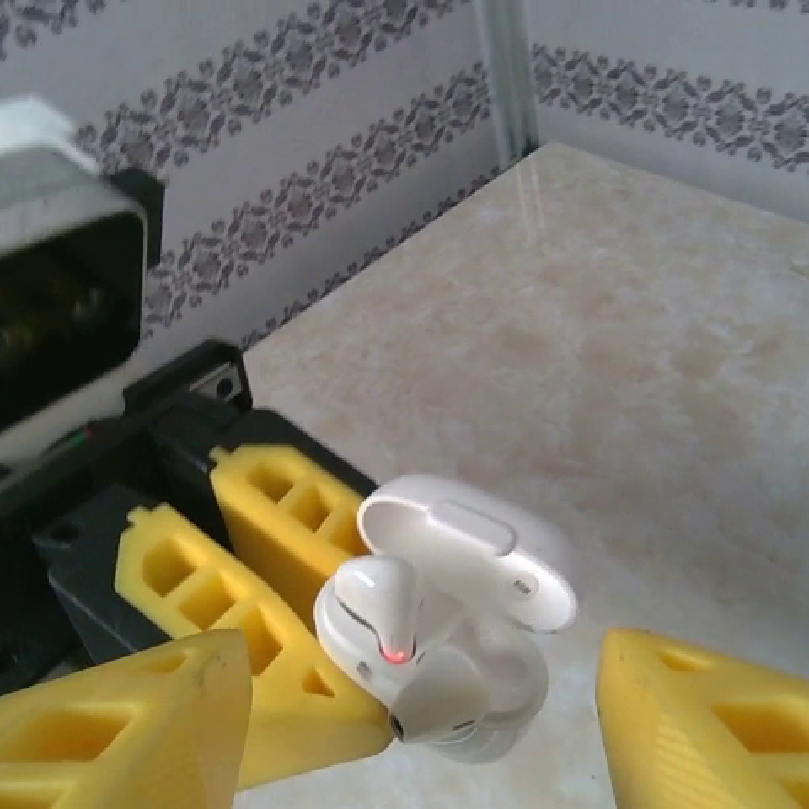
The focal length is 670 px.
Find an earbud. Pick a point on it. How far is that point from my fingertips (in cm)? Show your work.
Where the fingertips would meet: at (424, 662), depth ≈ 9.3 cm
Earbud: at (376, 589), depth ≈ 11.3 cm
Ahead = object depth − fingertip depth = 11.3 − 9.3 = 2.0 cm
Right of the fingertips ≈ -0.8 cm
Down from the fingertips ≈ -0.5 cm
Distance = √(ahead² + right² + down²) = √(2.0² + (-0.8)² + (-0.5)²) = 2.2 cm
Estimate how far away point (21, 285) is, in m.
0.116
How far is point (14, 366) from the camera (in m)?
0.127
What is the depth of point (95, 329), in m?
0.138
